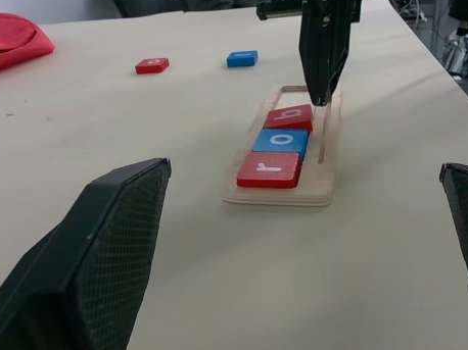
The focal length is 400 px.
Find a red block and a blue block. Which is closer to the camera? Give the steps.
Red block: pixel (270, 170), depth ≈ 20.2 cm
Blue block: pixel (272, 140), depth ≈ 22.5 cm
Depths: 20.2 < 22.5
Answer: red block
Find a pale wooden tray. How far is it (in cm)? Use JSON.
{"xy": [315, 188], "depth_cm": 19.6}
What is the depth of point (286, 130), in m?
0.23
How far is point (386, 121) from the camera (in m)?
0.26
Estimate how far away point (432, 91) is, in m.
0.31
